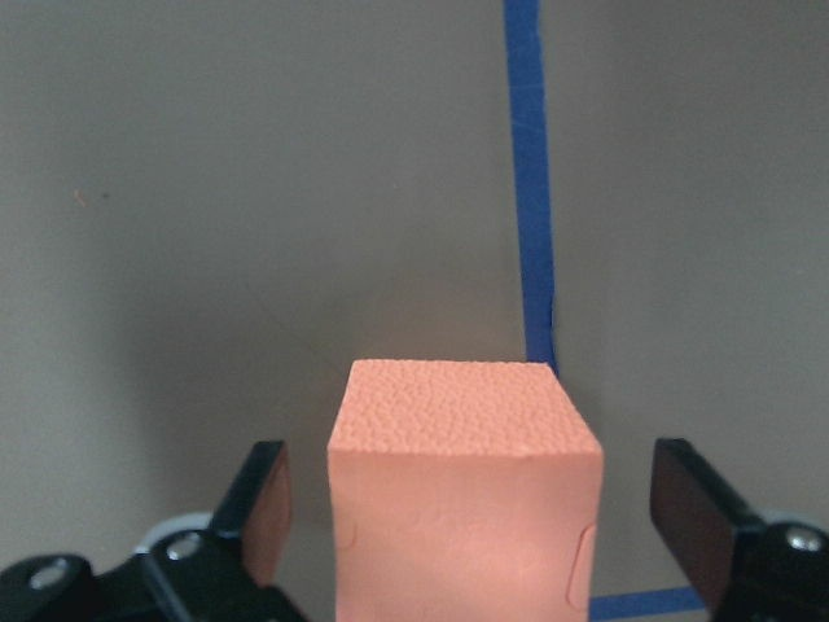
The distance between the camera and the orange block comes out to 5 inches.
